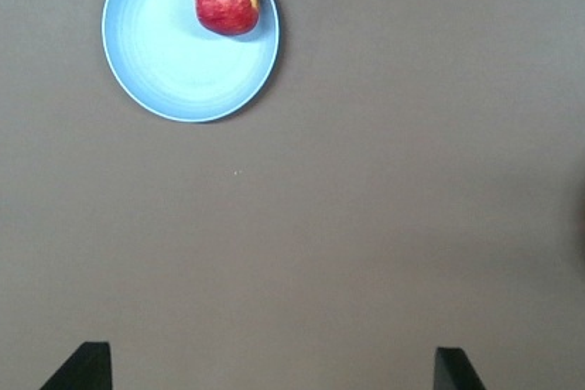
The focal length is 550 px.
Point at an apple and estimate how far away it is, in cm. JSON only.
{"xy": [226, 2], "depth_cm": 55.6}
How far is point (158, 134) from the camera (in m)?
0.651
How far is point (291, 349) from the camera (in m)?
0.687
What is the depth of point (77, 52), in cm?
64.1
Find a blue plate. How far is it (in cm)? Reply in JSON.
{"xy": [192, 74], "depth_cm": 62.9}
